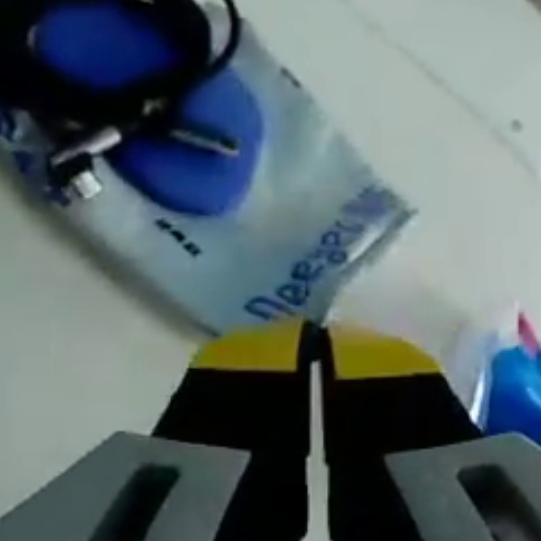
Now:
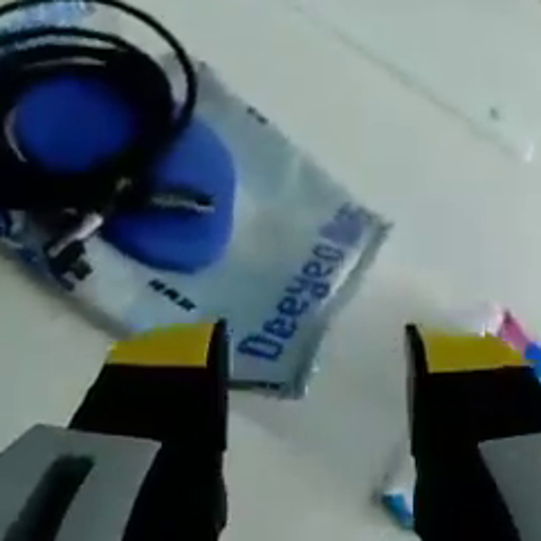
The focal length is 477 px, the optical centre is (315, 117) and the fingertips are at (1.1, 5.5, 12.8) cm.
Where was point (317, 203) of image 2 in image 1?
[343, 176]
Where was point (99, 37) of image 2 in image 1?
out of view
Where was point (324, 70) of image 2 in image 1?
[357, 53]
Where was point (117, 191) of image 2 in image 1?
[144, 113]
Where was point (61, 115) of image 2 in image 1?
[92, 37]
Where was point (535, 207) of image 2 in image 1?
out of view
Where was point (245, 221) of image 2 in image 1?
[267, 178]
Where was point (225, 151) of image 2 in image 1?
[255, 106]
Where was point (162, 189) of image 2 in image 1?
[186, 125]
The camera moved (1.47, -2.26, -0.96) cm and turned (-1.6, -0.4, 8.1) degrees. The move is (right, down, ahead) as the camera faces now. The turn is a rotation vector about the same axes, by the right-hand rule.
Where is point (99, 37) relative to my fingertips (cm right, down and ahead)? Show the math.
Same point in image 1: out of view, so can't triangulate
Depth ≈ 20.8 cm
Right of the camera ≈ -10.2 cm
Down from the camera ≈ -3.8 cm
Offset = (right, down, depth) - fingertips = (-10.2, -3.8, 20.8) - (1.1, 5.5, 12.8) = (-11.3, -9.3, 8.0) cm
Would the fingertips close on that exact spot? no
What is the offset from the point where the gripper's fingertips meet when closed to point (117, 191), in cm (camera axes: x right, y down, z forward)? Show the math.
Same point in image 1: (144, 113)
Lens distortion: too large to triangulate
Depth ≈ 15.2 cm
Right of the camera ≈ -6.7 cm
Down from the camera ≈ 2.6 cm
Offset = (right, down, depth) - fingertips = (-6.7, 2.6, 15.2) - (1.1, 5.5, 12.8) = (-7.8, -2.9, 2.4) cm
Would the fingertips close on that exact spot? no
